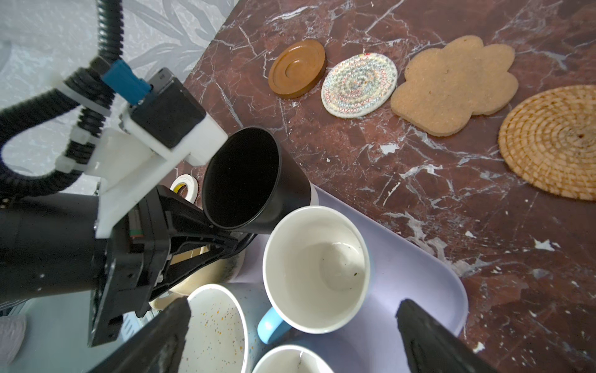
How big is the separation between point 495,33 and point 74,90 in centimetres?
40.3

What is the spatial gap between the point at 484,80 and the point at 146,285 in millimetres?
362

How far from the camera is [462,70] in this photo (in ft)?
0.819

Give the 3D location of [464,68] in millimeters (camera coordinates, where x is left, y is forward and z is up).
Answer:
(-207, 249, 133)

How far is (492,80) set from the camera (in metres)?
0.232

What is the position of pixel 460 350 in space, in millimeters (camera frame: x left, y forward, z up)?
(-52, 63, -46)

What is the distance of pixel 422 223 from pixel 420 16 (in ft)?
0.934

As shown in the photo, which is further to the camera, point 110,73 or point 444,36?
point 444,36

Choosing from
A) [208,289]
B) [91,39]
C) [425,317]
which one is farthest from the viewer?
[91,39]

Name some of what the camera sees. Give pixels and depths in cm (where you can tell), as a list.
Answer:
- lavender tray (419, 258): 21.0 cm
- black mug (240, 180): 23.5 cm
- light blue mug (316, 268)

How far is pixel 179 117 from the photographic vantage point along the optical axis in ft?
0.391

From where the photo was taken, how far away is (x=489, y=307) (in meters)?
0.183

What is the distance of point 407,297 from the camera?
0.208m

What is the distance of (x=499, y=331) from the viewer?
0.579 feet

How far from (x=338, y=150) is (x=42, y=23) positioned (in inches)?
24.15

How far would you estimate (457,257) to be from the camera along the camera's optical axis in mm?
203

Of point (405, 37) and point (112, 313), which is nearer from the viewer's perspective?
point (112, 313)

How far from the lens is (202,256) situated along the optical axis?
0.623 feet
